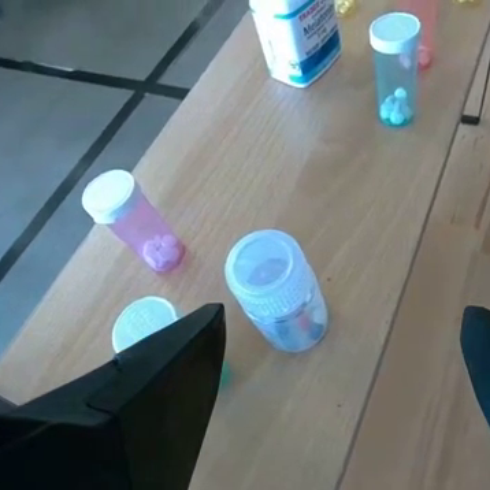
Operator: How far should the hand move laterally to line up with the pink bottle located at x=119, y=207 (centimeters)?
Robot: The arm's lateral step to align the jaws with the pink bottle located at x=119, y=207 is 9.8 cm to the left.
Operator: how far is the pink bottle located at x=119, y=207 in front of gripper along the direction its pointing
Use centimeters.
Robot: The forward offset of the pink bottle located at x=119, y=207 from the gripper's fingertips along the gripper's axis is 9.8 cm.
